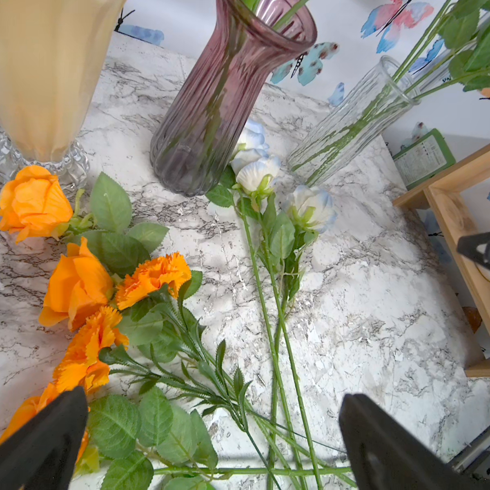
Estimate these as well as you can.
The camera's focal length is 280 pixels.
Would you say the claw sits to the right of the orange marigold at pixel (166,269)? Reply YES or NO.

YES

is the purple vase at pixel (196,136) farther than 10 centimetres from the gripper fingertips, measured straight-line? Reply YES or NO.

YES

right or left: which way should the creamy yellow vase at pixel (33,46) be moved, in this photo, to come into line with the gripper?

right

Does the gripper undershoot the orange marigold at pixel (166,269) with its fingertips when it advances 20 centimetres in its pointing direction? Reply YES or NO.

NO

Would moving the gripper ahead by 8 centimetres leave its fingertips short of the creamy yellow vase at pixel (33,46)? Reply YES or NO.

YES

